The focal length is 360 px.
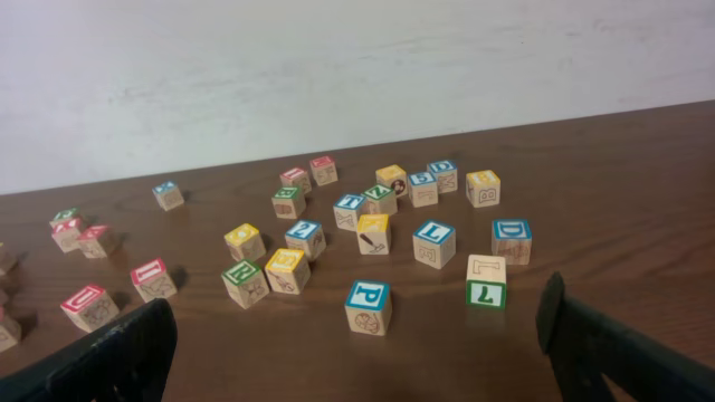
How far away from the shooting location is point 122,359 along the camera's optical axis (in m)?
0.07

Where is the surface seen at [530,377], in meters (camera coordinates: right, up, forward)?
(0.119, -0.121, 0.243)

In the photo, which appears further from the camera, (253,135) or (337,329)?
(253,135)

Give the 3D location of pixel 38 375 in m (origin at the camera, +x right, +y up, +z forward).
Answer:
(-0.053, -0.030, 0.060)

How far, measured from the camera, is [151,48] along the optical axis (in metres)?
0.55

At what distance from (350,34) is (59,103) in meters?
0.50

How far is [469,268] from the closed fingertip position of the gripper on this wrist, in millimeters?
224

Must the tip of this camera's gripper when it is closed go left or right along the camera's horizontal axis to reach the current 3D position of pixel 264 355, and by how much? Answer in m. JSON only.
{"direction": "left", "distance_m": 0.073}

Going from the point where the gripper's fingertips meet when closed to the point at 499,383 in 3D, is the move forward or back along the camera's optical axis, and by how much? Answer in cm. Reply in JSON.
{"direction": "forward", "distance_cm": 14.8}

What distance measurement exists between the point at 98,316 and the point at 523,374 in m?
0.37

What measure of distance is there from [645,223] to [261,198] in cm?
45.2

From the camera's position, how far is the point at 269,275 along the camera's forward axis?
341 millimetres

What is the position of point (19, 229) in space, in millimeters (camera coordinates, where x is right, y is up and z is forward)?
(-518, -46, 556)

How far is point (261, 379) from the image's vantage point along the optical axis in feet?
0.90

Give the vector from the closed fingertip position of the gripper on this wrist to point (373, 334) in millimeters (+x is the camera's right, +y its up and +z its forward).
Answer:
(16, -74, 198)

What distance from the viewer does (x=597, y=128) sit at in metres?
0.54

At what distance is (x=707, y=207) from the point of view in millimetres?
361

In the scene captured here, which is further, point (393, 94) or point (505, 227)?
point (393, 94)

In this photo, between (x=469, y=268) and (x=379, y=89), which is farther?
(x=379, y=89)

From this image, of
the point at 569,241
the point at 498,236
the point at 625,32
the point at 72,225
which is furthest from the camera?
the point at 625,32

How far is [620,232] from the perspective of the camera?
34.9 centimetres

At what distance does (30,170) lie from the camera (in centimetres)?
66.7

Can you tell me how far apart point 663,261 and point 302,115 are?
1.627 ft

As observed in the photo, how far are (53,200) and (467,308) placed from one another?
2.351 feet

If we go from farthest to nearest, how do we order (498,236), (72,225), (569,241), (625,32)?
(625,32) > (72,225) > (569,241) > (498,236)

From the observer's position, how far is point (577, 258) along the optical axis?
1.082ft

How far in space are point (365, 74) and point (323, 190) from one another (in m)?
0.20
